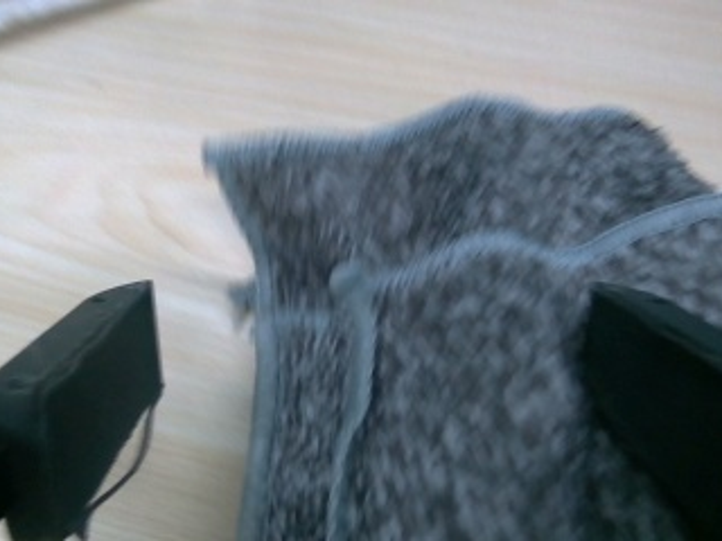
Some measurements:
the blurred grey towel located at (477, 339) camera depth (millimeters) = 101
nearest to cam (the spot at (152, 300)|the spot at (208, 86)) = spot at (152, 300)
closer to viewer the spot at (619, 113) vs the spot at (138, 467) = spot at (138, 467)
the spot at (240, 280) depth value (millimeters) = 130
point-to-point distance the blurred grey towel located at (477, 339)–the spot at (208, 436) (millimeters) = 65
